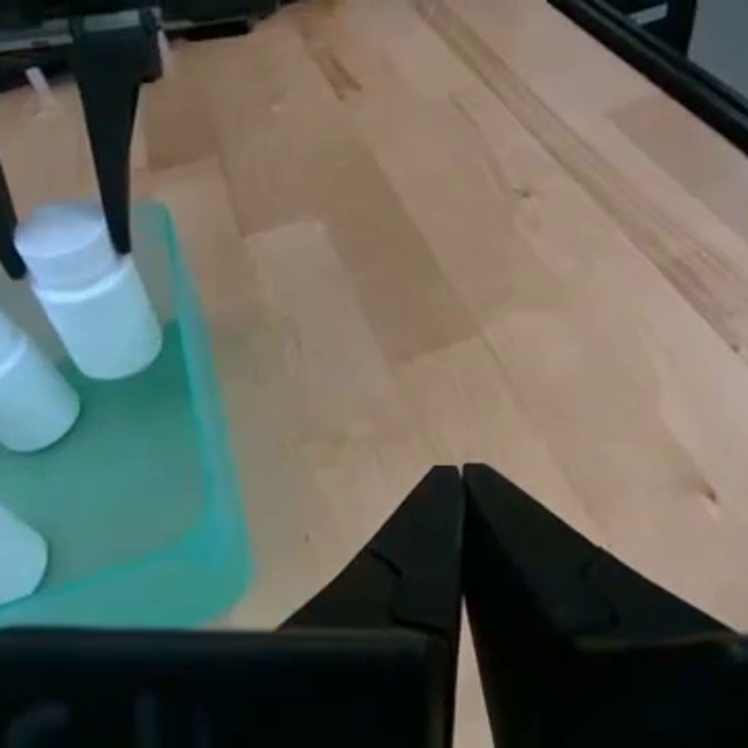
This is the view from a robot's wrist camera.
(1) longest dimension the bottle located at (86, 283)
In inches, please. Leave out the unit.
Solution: 3.0
